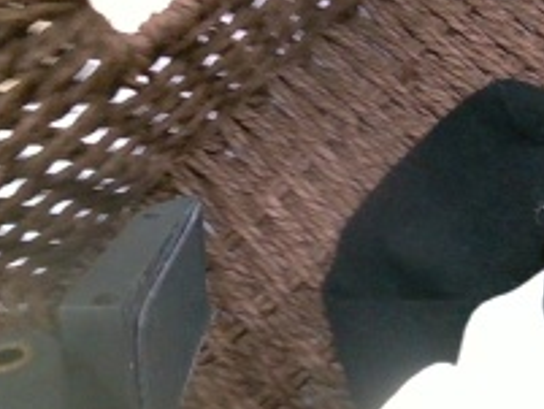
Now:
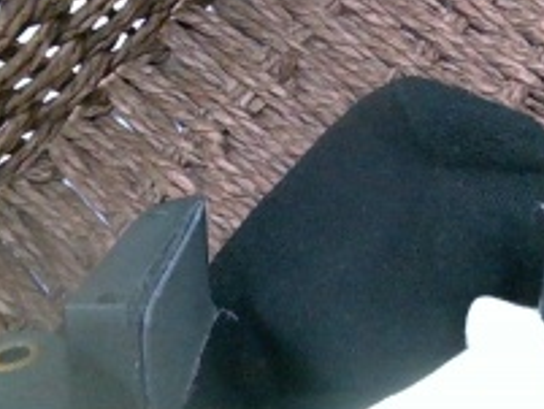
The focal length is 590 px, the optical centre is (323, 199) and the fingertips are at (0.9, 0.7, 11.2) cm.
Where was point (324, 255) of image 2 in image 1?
[424, 220]
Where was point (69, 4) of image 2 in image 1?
[266, 17]
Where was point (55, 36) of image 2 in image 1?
[253, 39]
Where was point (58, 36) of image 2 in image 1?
[254, 39]
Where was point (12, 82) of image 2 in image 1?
[221, 71]
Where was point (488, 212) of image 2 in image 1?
out of view
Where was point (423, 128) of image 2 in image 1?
[518, 115]
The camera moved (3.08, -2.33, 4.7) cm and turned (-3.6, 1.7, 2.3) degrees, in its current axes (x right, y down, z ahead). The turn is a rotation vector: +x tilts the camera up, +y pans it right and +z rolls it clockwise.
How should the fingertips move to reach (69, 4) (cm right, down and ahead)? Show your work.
Same point in image 1: (266, 17)
Lens distortion: small
Corrected for the turn = (266, 17) rotated by (3.6, -1.7, -2.3) degrees = (239, -22)
Disparity in x = 239 - 69 = 170 px
Pixels from centre = 239 - 323 = -84 px
Depth = (focal length * move right - pixels from centre * move ahead) / disparity = (590 * 3.08 - (-84) * 4.7) / 170 = (1817.2 - (-394.8)) / 170 = 2212 / 170 = 13.0 cm
Right of the camera = (x - centre x) * depth / focal length = (69 - 323) * 13.0 / 590 = -5.6 cm
Down from the camera = (y - centre y) * depth / focal length = (4 - 199) * 13.0 / 590 = -4.3 cm
From the fingertips = (right, down, depth) - fingertips = (-5.6, -4.3, 13.0) - (0.9, 0.7, 11.2) = (-6.5, -5.0, 1.8) cm
Would closing now pinch that exact spot? no
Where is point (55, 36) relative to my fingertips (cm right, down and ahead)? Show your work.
Same point in image 1: (253, 39)
Lens distortion: small
Corrected for the turn = (253, 39) rotated by (3.6, -1.7, -2.3) degrees = (226, 1)
Disparity in x = 226 - 55 = 171 px
Pixels from centre = 226 - 323 = -97 px
Depth = (focal length * move right - pixels from centre * move ahead) / disparity = (590 * 3.08 - (-97) * 4.7) / 171 = (1817.2 - (-455.9)) / 171 = 2273.1 / 171 = 13.3 cm
Right of the camera = (x - centre x) * depth / focal length = (55 - 323) * 13.3 / 590 = -6.0 cm
Down from the camera = (y - centre y) * depth / focal length = (36 - 199) * 13.3 / 590 = -3.7 cm
From the fingertips = (right, down, depth) - fingertips = (-6.0, -3.7, 13.3) - (0.9, 0.7, 11.2) = (-6.9, -4.4, 2.1) cm
Would closing now pinch that exact spot? no
